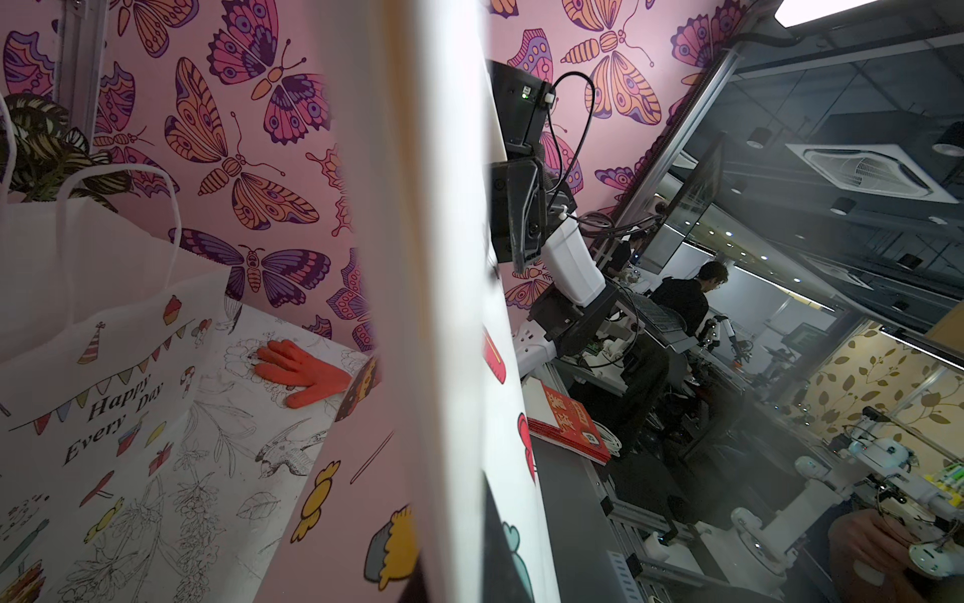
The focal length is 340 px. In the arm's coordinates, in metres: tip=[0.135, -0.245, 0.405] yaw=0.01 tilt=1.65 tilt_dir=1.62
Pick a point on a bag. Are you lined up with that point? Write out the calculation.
Bag: at (85, 375)
Going straight down, the gripper lands: below the picture
Offset right in the picture ≈ -0.218 m
Offset up in the picture ≈ 0.131 m
Picture right, in the arm's axes = (cos(yaw), sin(yaw)) = (cos(0.01), sin(0.01)) = (1.000, 0.010)
Picture up, in the arm's axes = (-sin(yaw), cos(yaw)) = (-0.010, 1.000)
Move = offset right × picture right + offset up × picture up = -0.218 × (1.000, 0.010) + 0.131 × (-0.010, 1.000) = (-0.219, 0.129) m
Target = tip + move = (0.135, -0.245) + (-0.219, 0.129) = (-0.084, -0.116) m
Distance to move = √((-0.219)² + 0.129²) = 0.254 m
Lined up (within 0.02 m)? 0.254 ≥ 0.02, so no
